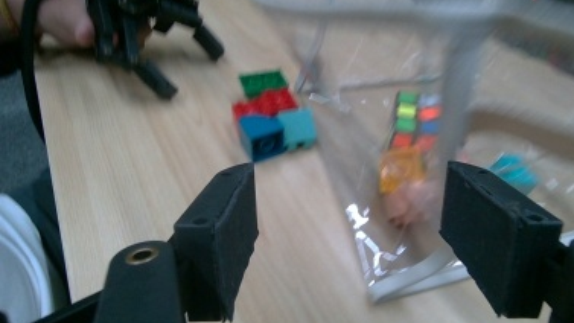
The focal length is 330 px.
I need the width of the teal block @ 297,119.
0.028 m
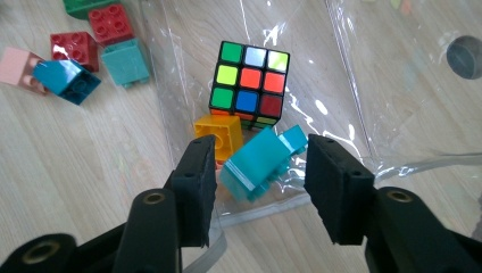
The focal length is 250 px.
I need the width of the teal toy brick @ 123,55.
0.033 m
